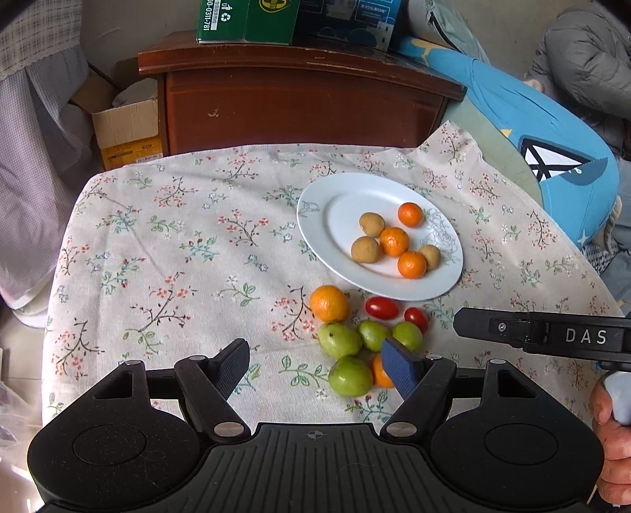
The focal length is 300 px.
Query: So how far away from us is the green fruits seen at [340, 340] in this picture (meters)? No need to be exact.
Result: 0.22 meters
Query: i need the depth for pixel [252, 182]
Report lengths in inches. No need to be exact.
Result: 14 inches
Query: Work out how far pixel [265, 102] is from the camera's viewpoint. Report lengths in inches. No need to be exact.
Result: 13 inches
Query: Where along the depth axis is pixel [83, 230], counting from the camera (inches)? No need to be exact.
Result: 10 inches
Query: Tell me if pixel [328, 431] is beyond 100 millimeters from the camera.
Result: no
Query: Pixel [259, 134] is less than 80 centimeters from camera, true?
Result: yes
